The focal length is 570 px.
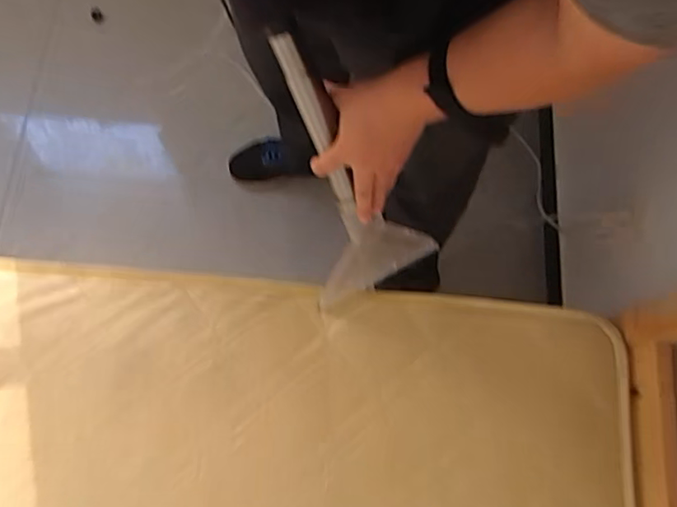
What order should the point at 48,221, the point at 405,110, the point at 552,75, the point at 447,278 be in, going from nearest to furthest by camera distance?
the point at 552,75 < the point at 405,110 < the point at 447,278 < the point at 48,221

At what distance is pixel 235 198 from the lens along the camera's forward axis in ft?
4.21

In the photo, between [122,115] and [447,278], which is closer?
[447,278]

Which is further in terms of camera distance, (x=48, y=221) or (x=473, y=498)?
(x=48, y=221)

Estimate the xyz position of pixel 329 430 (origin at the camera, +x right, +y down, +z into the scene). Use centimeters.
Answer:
(-1.2, 22.7, 72.5)

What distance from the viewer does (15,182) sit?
125.4 cm

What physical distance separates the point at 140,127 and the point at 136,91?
92 millimetres

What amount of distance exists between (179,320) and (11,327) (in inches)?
8.75

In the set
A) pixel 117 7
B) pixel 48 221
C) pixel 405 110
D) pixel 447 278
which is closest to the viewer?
pixel 405 110

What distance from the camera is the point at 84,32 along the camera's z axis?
1343 mm

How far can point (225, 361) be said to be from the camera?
75.3 cm

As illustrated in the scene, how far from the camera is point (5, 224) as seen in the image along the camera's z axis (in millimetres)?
1213

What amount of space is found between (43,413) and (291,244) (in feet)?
2.07

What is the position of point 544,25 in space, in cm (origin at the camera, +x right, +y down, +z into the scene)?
(12.9, -14.2, 35.4)

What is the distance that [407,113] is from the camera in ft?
1.71

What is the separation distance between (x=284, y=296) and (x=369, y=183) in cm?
24.6

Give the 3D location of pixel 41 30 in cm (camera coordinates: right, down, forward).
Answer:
(-71.3, -53.5, 136.0)

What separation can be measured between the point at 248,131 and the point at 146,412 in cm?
75.7

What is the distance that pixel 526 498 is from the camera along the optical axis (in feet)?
2.24

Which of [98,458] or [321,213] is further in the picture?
[321,213]

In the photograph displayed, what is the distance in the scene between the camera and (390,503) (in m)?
0.70

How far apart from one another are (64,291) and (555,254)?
92.1 cm

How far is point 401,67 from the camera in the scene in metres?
0.51
